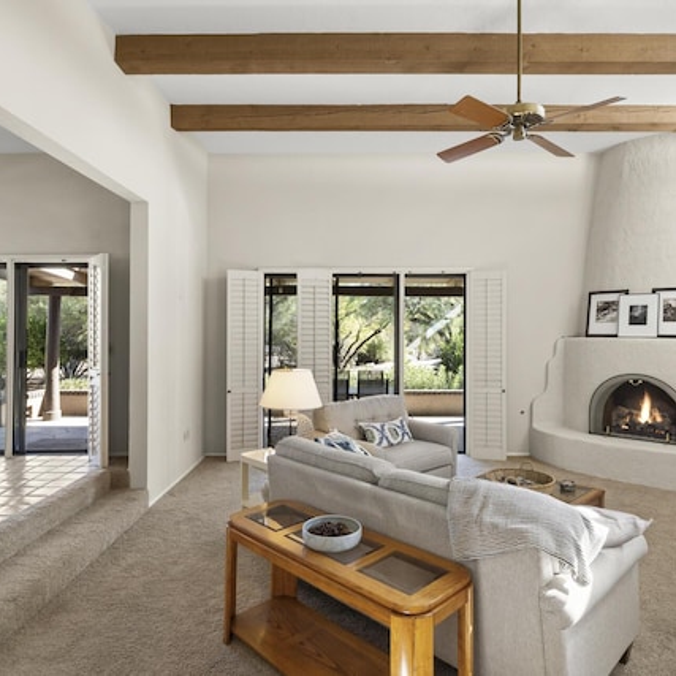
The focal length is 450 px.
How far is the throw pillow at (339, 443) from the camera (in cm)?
313.9
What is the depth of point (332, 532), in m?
1.990
